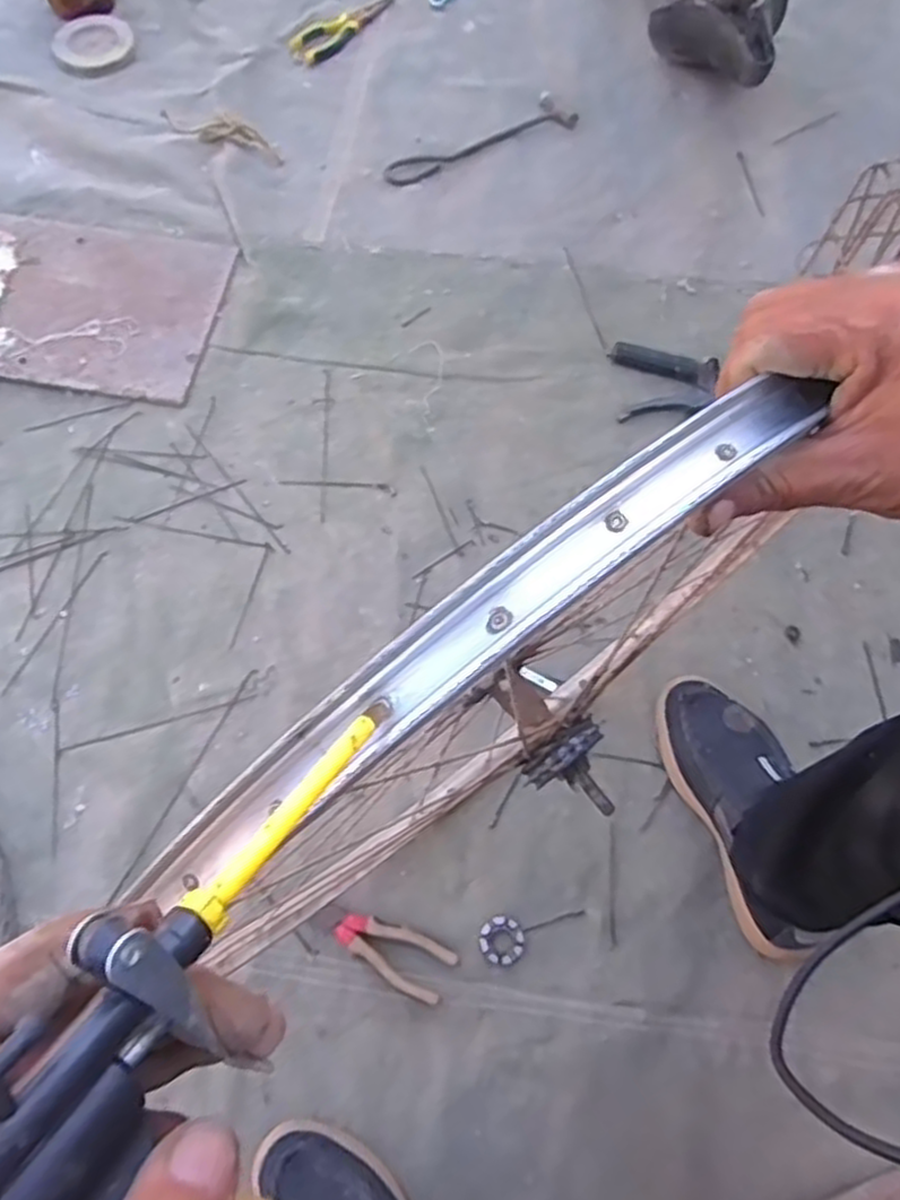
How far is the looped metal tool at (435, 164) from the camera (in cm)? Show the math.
Edge pixels: (384, 179), (575, 112)
True size across the line of sight ≈ 30.2 cm
Apparent size = √((575 - 384)² + (179 - 112)²) = 202 px
Focal length ≈ 770 px
Depth = focal length · true size / apparent size = 770 · 30.2 / 202 = 115.1 cm
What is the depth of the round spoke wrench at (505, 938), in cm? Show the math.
Edge pixels: (502, 914), (502, 968)
True size across the line of sight ≈ 5.1 cm
Apparent size = 968 - 914 = 54 px
Depth = focal length · true size / apparent size = 770 · 5.1 / 54 = 72.7 cm
